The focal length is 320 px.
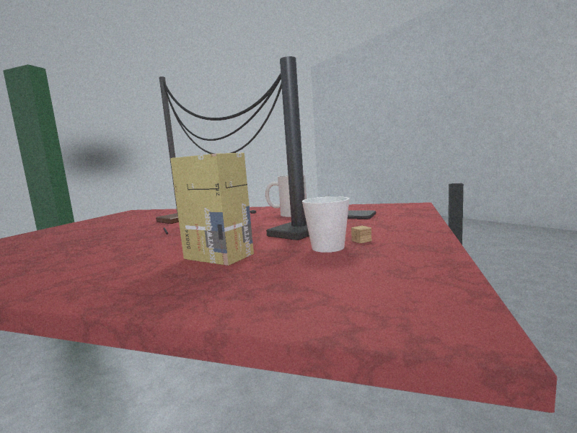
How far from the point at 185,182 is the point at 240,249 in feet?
0.422

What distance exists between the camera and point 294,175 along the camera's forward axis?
2.000ft

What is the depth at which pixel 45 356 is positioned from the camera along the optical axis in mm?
1547

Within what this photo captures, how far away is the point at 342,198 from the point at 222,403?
1006 millimetres

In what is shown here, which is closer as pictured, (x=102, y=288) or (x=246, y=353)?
(x=246, y=353)

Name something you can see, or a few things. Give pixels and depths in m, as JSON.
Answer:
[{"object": "block", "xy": [361, 234], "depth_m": 0.528}, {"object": "box", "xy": [213, 207], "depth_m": 0.458}, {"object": "cup", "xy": [327, 222], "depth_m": 0.480}]

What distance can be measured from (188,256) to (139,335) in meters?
0.205

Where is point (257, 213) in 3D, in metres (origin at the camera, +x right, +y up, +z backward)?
(-0.089, 0.009, -0.926)

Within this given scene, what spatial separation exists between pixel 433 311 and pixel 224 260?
285 mm

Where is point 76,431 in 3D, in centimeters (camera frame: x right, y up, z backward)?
(-71.4, -72.4, -108.3)

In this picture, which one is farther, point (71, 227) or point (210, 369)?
point (210, 369)

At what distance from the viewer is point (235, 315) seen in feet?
1.021

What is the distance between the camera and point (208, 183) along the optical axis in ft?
1.491

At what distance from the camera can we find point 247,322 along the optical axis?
0.294 m

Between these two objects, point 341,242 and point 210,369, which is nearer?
point 341,242

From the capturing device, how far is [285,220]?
783 mm

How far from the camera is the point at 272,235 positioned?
2.027 ft

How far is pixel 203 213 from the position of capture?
471 mm
